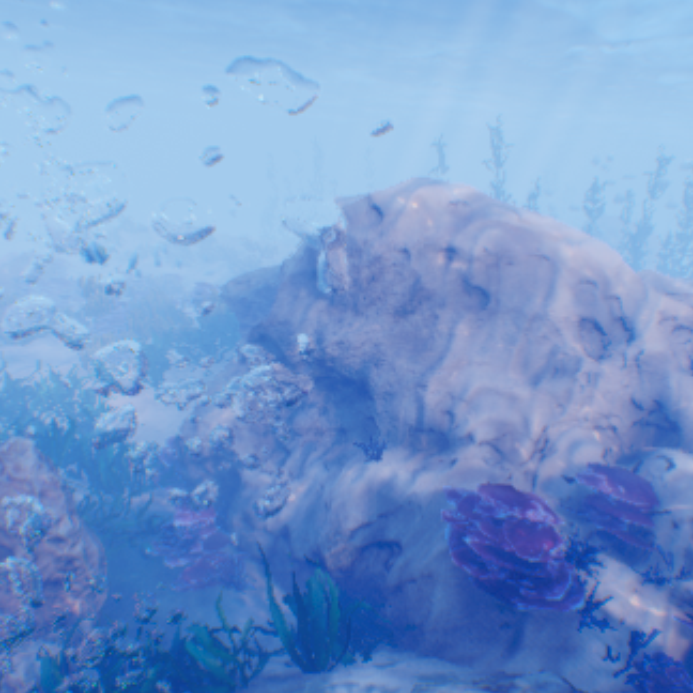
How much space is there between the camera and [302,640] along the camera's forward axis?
25.2ft

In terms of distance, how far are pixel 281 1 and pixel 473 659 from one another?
28.7 meters

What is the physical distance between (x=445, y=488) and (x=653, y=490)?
2.64 m

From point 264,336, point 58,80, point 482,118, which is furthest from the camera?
point 482,118

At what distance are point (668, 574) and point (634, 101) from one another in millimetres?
51695

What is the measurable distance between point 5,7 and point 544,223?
3438 cm

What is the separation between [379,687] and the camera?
21.9ft

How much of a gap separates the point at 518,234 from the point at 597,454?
373 centimetres

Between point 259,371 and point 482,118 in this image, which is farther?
point 482,118

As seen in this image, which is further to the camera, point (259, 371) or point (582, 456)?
point (259, 371)

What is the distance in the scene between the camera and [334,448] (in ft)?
37.2

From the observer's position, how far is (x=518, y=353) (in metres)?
10.5

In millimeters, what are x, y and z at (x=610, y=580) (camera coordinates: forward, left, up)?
(7871, -3113, -2750)

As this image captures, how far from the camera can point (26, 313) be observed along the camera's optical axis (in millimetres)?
22873

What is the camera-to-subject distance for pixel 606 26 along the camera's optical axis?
96.5 feet

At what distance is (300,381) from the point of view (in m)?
11.9

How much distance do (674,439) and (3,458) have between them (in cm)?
920

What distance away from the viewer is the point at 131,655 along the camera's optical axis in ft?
25.7

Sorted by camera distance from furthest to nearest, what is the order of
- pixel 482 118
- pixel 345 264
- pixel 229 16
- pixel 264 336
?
pixel 482 118, pixel 229 16, pixel 264 336, pixel 345 264

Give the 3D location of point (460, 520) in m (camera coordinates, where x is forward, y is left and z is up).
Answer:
(7.98, -1.37, -2.06)

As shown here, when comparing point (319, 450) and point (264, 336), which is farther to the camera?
point (264, 336)

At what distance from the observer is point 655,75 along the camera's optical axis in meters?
40.1

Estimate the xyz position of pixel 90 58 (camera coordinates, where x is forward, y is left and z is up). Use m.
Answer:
(50.37, 18.28, 20.68)
